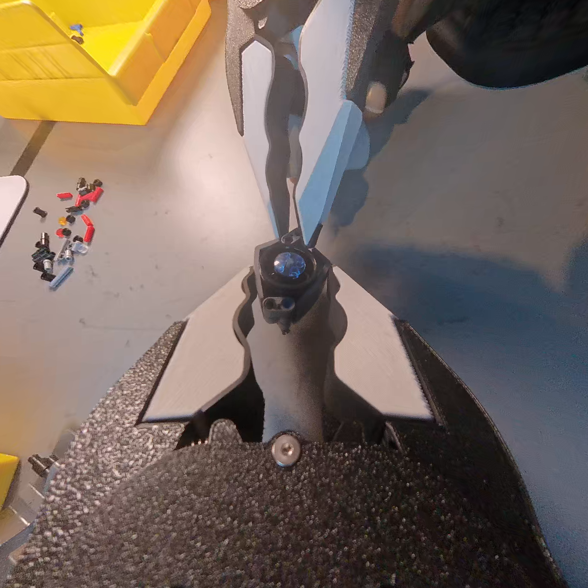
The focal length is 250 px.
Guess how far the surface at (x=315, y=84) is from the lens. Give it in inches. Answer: 4.3 inches.
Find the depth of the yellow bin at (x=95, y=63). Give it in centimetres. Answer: 20.6 centimetres.
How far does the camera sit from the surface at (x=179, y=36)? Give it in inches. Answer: 10.3 inches.
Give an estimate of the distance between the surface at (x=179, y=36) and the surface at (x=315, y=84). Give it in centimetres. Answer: 27.0 centimetres.
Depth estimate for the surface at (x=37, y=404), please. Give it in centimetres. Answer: 18.9 centimetres.
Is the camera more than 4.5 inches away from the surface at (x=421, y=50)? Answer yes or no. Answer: Yes.
